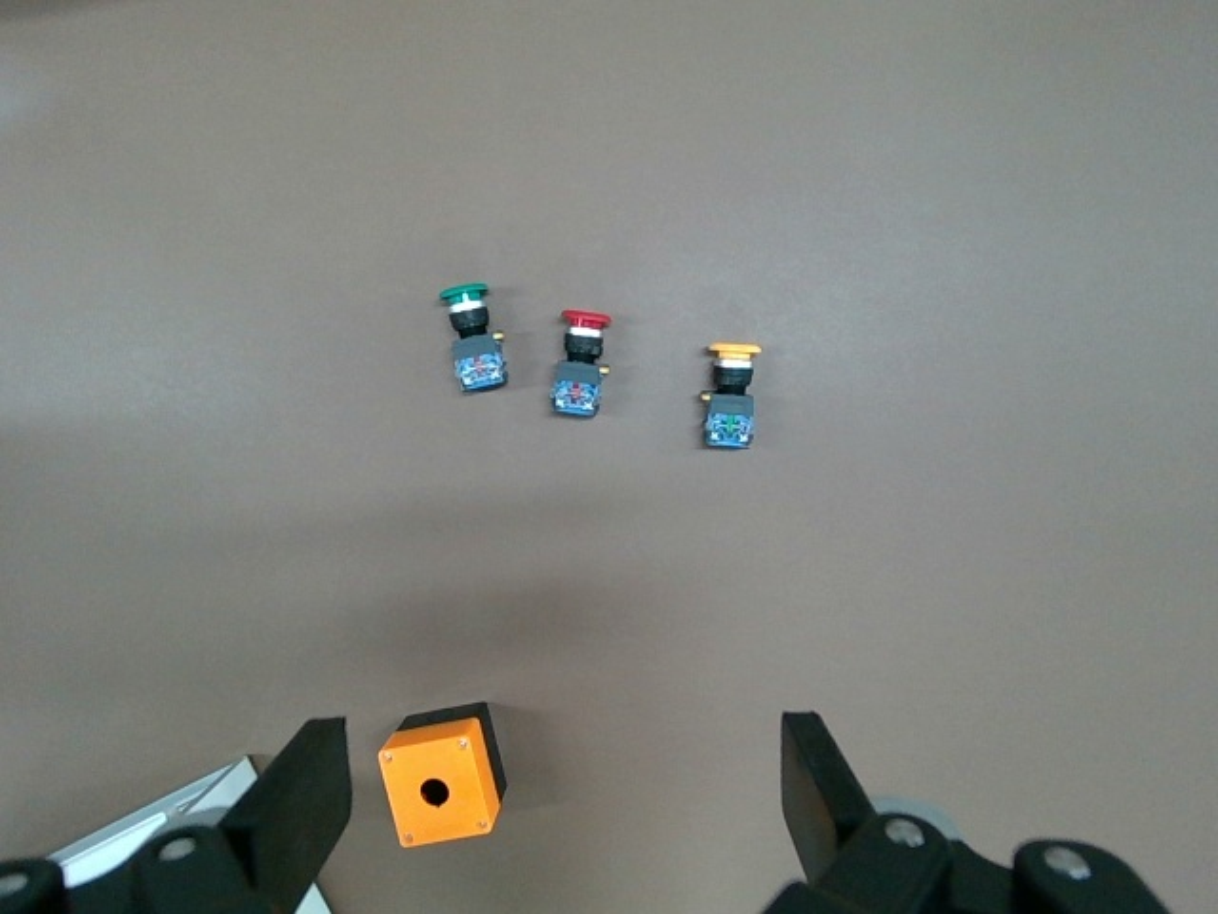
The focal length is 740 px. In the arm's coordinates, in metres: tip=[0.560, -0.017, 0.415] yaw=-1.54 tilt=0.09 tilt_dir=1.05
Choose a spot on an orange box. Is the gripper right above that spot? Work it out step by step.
Orange box: at (442, 766)
Where the gripper would land: (636, 498)
Error right in the picture ~ -0.145 m
Error up in the picture ~ -0.193 m
Picture right, in the arm's axes = (cos(yaw), sin(yaw)) = (cos(-1.54), sin(-1.54)) = (0.031, -1.000)
Picture up, in the arm's axes = (-sin(yaw), cos(yaw)) = (1.000, 0.031)
Move = error right * picture right + error up * picture up = -0.145 * (0.031, -1.000) + (-0.193) * (1.000, 0.031) = (-0.197, 0.139) m
Goal = tip + move = (0.560, -0.017) + (-0.197, 0.139) = (0.363, 0.122) m
Distance to move = sqrt((-0.197)**2 + 0.139**2) = 0.241 m
Lined up (within 0.02 m)? 0.241 >= 0.02, so no
